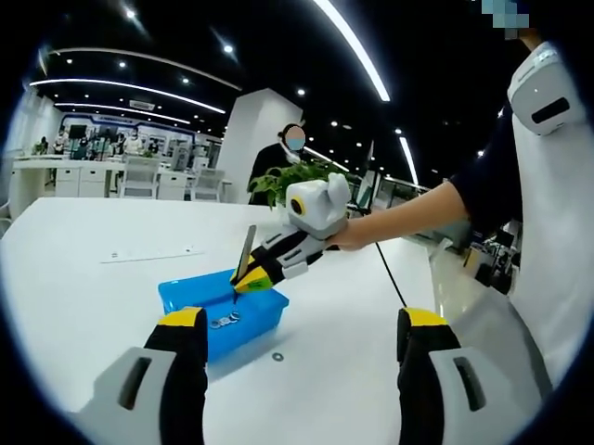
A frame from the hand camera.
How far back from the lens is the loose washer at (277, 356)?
Maybe 0.7 feet.

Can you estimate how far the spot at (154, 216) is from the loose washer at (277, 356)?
Looks like 2.1 feet.

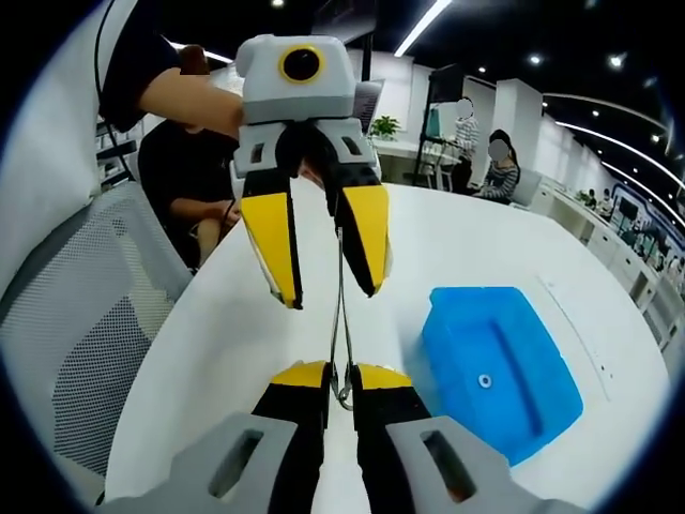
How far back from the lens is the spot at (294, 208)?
Maybe 1.5 feet.

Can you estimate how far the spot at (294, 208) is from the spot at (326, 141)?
Looks like 1.2 feet.

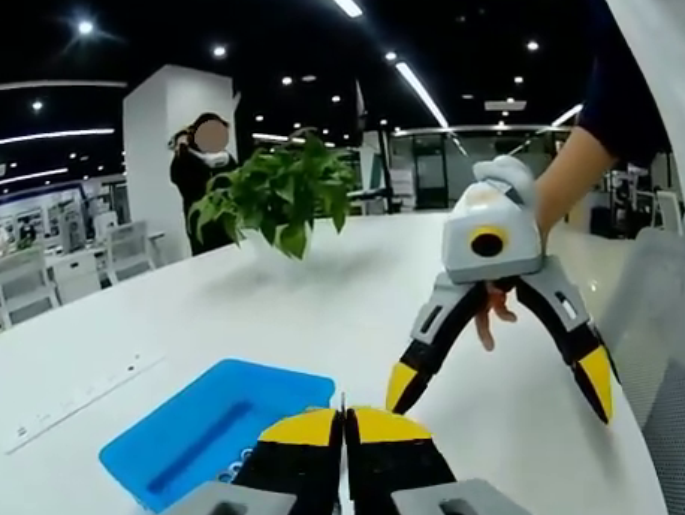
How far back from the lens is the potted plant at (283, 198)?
Maybe 2.1 feet.

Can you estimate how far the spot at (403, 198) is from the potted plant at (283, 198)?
Looks like 17.0 feet.

